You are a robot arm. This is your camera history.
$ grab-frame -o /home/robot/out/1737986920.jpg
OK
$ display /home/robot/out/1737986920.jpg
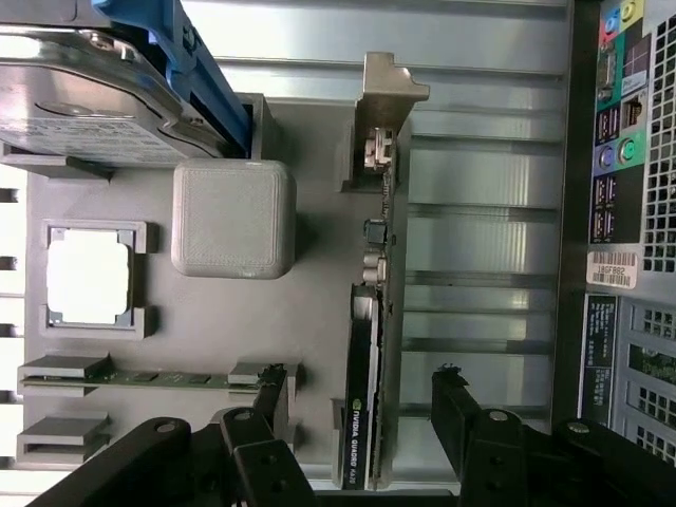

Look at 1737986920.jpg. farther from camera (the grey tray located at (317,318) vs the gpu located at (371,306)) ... grey tray
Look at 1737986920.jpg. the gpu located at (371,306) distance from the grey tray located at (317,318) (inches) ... 3.1
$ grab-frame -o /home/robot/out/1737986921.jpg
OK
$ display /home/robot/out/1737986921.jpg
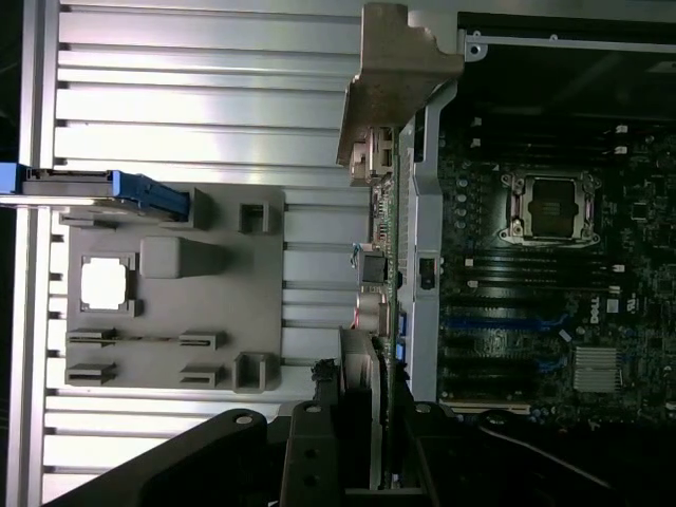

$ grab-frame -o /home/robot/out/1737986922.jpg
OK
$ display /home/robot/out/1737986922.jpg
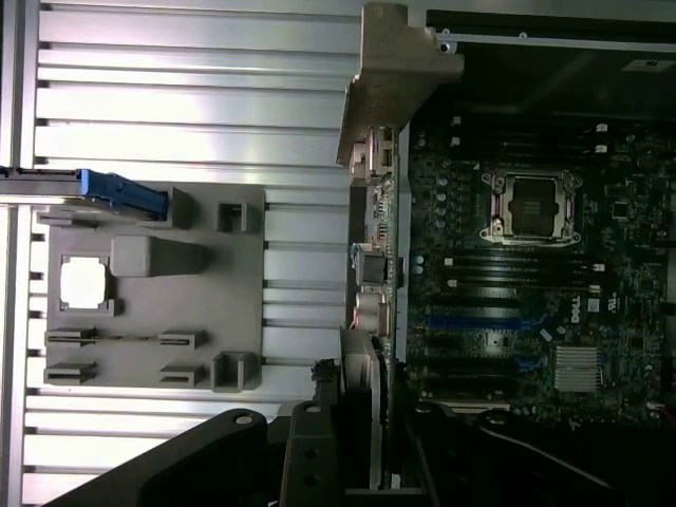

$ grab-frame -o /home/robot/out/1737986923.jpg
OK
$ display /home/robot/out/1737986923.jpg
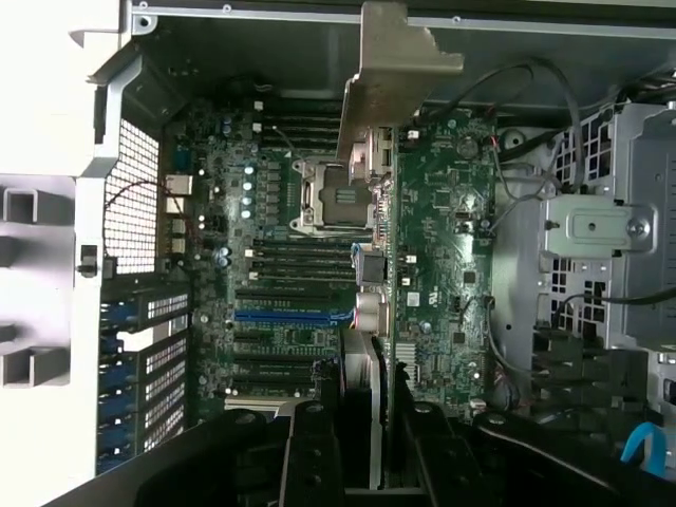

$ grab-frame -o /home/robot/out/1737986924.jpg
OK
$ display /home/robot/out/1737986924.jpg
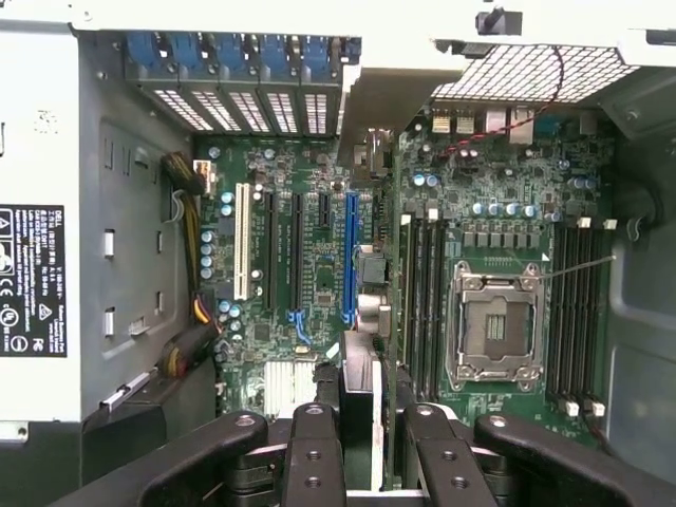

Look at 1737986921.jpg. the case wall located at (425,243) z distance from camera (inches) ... 10.3
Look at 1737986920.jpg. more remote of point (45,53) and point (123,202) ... point (123,202)
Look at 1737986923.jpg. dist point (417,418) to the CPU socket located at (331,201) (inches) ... 11.9
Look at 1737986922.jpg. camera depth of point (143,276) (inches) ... 11.1
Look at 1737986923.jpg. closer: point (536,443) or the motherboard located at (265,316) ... point (536,443)
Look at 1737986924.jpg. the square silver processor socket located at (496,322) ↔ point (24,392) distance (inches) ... 11.8
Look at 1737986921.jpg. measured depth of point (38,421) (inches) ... 16.8
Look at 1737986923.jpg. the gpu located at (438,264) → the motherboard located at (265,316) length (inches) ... 6.7
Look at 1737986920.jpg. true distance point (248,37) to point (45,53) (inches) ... 6.7
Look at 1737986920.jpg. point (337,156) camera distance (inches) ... 9.3
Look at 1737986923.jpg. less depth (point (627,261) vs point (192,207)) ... point (627,261)
